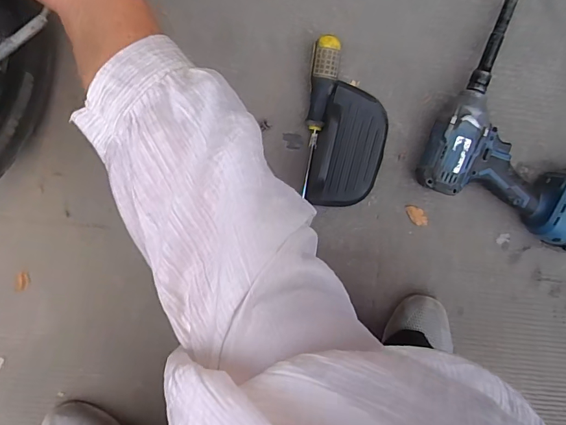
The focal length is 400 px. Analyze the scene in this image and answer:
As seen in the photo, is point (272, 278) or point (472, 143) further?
point (472, 143)

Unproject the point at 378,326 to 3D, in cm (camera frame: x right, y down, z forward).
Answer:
(13.3, 15.7, 55.7)

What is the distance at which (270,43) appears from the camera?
492 mm

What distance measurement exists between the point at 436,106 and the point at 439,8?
0.123 m

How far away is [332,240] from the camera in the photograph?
542 millimetres

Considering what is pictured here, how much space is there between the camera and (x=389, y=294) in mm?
556

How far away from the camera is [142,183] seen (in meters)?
0.238

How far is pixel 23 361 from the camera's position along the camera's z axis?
1.882 ft

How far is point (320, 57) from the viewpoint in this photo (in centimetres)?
47.1

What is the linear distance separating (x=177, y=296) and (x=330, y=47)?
35.3cm

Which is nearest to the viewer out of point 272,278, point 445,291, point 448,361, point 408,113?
point 448,361

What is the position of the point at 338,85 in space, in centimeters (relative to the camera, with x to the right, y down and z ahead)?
(6.8, -15.4, 48.4)

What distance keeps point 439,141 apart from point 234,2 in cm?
29.9

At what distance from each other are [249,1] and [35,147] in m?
0.321

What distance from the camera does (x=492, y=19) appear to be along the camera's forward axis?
1.592 ft

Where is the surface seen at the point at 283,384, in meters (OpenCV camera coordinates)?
(0.000, 0.066, 0.158)

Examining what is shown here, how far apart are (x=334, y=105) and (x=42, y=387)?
1.772 feet

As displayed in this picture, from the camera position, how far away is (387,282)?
21.74 inches

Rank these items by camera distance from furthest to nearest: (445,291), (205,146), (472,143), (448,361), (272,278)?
(445,291)
(472,143)
(205,146)
(272,278)
(448,361)

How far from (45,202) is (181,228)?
388 mm

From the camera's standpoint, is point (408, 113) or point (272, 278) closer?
point (272, 278)

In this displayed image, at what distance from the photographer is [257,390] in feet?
0.533
